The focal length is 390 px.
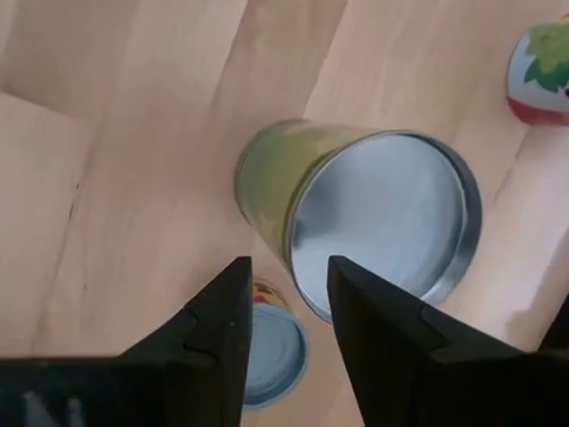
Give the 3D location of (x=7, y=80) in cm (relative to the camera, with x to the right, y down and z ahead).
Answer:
(-12.4, -6.0, 16.1)

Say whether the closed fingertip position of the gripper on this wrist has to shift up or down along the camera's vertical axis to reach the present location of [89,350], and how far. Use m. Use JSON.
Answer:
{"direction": "down", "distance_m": 0.056}

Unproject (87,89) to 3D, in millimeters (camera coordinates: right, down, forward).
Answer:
(-92, -58, 171)

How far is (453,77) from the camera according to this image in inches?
8.78

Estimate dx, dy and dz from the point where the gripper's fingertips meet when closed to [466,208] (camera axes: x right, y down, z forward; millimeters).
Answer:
(58, -20, 22)

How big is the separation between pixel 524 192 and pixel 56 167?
27.5 centimetres

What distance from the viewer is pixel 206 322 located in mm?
66

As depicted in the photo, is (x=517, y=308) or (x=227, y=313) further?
(x=517, y=308)

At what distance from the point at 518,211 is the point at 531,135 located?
4.8 centimetres

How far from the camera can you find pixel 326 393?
25.1cm

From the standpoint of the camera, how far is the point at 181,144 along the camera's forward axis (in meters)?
0.19

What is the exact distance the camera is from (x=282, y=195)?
0.13 meters

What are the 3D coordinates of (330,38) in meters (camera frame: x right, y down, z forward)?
(0.023, -0.090, 0.198)

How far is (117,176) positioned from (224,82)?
7.0 centimetres

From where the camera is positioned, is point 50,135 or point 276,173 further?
point 50,135

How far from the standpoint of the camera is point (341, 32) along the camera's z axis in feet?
0.65

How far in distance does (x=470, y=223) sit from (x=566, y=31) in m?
0.15

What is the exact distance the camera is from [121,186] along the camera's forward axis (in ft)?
0.61

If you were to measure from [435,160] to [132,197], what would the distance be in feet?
0.46

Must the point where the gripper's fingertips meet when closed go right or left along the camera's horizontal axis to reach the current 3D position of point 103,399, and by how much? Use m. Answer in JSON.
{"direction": "left", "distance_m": 0.018}

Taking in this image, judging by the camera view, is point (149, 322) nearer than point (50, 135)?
No

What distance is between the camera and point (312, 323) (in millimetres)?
236

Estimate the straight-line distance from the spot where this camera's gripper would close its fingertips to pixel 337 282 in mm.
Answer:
17

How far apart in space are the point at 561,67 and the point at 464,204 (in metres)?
0.13

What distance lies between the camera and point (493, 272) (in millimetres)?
265

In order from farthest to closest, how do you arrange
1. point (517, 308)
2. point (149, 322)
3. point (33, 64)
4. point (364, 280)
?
point (517, 308)
point (149, 322)
point (33, 64)
point (364, 280)

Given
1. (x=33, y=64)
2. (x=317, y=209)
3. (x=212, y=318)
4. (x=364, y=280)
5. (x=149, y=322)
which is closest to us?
(x=212, y=318)
